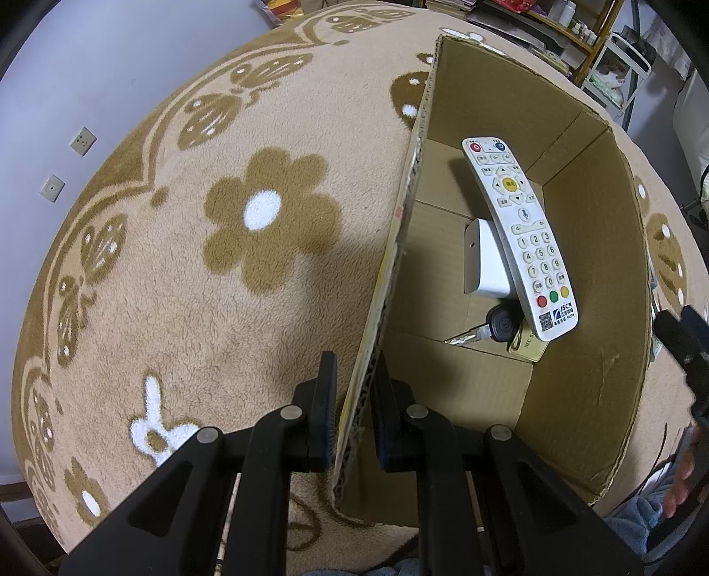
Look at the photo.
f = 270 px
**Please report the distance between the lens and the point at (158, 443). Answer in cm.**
15.9

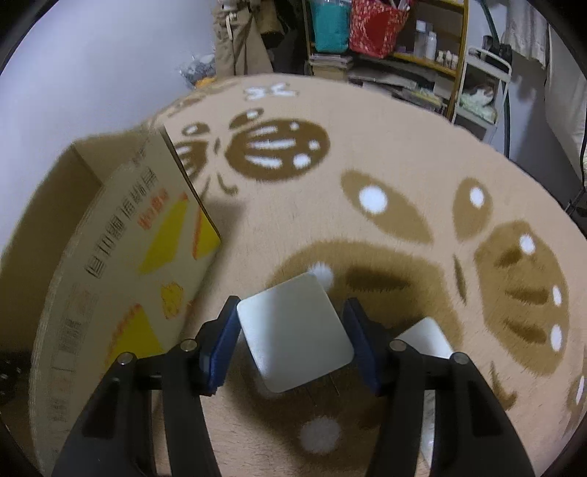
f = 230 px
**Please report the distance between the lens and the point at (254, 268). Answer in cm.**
15.9

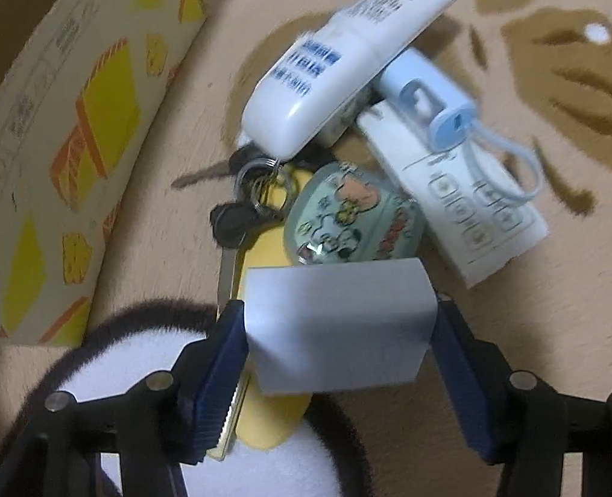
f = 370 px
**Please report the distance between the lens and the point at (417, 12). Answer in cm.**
14.9

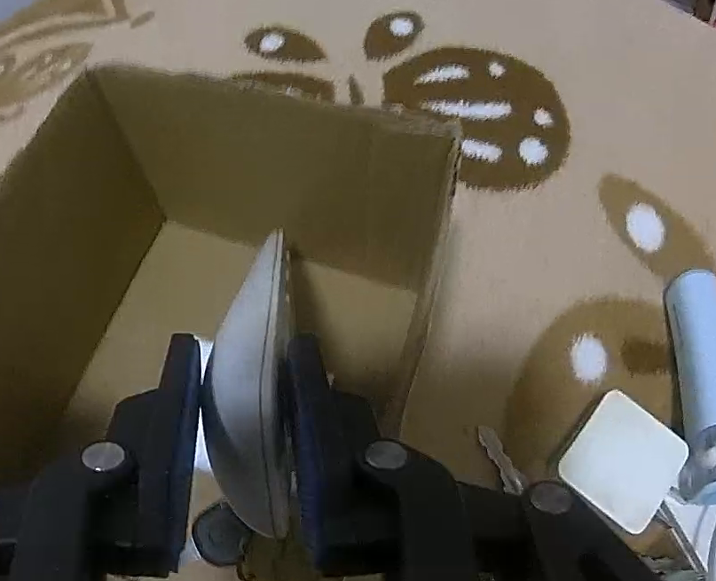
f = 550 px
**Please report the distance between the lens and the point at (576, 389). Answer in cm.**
23.2

